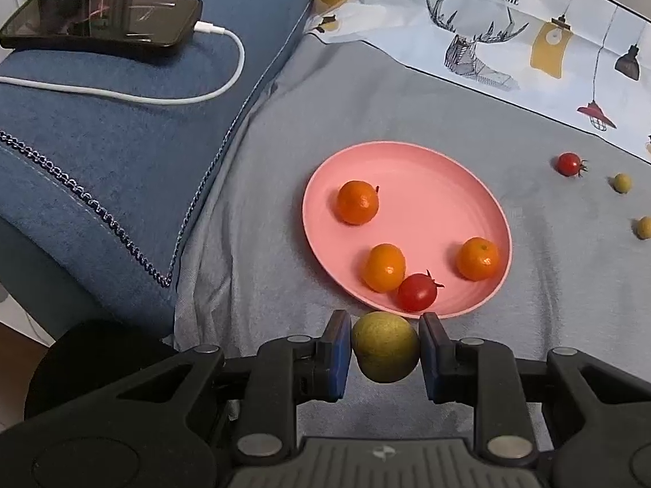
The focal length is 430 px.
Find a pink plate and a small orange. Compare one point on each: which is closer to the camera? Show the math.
Pink plate: pixel (434, 203), depth ≈ 43.3 cm
Small orange: pixel (358, 201), depth ≈ 37.6 cm
Compare the depths: 37.6 < 43.3
Closer to the camera: small orange
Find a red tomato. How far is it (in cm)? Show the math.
Position in the image: (415, 294)
Edge pixels: (402, 308), (431, 277)
Apparent span = √((431 - 402)² + (308 - 277)²) = 42 px
True span ≈ 3.5 cm
Depth = focal length × true span / apparent span = 430 × 3.5 / 42 = 35.8 cm
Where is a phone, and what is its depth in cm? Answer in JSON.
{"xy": [113, 23], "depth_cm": 23.7}
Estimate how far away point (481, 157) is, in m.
0.51
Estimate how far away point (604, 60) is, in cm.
68.5
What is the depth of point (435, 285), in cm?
35.3
